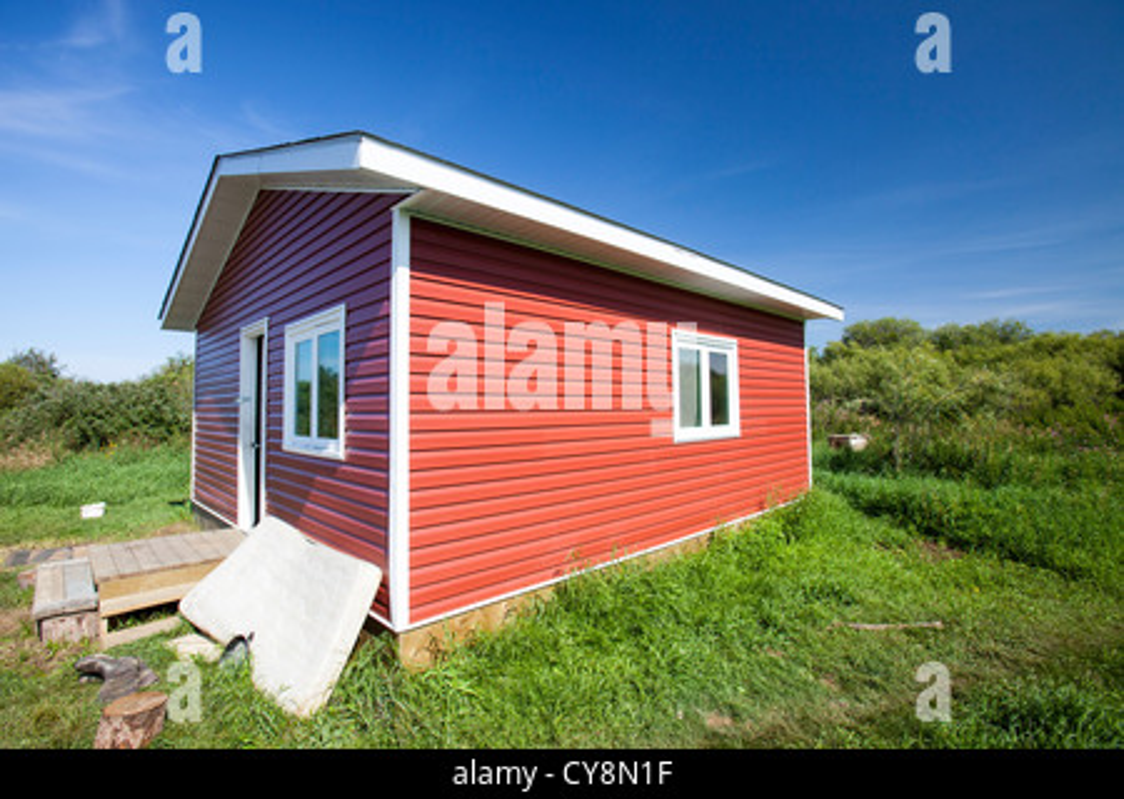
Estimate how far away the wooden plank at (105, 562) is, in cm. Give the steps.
Endpoints: (99, 544), (107, 579)
Physical span ≈ 31.4 cm
Apparent span = √((107 − 99)² + (579 − 544)²) = 36 px
Focal length ≈ 480 px
Distance = focal length × physical span / apparent span = 480 × 31.4 / 36 = 418.7 cm
